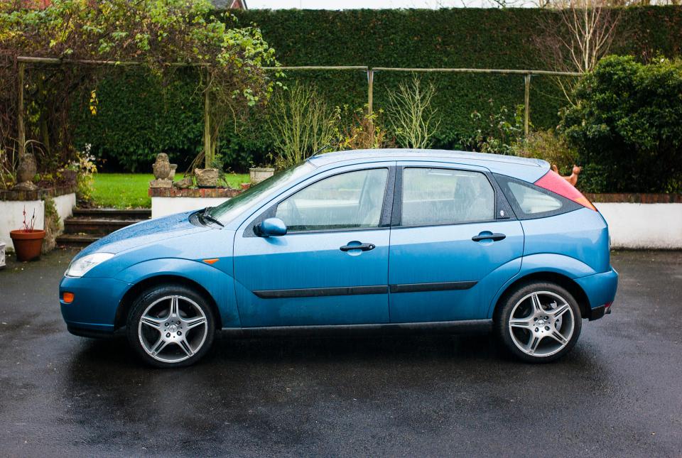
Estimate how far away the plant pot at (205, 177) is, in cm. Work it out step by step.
Opposite edges: (194, 177), (219, 177)
Actual size ≈ 37.9 cm
Apparent size = 219 − 194 = 25 px
Focal length ≈ 740 px
Depth = focal length × actual size / apparent size = 740 × 37.9 / 25 = 1121.8 cm
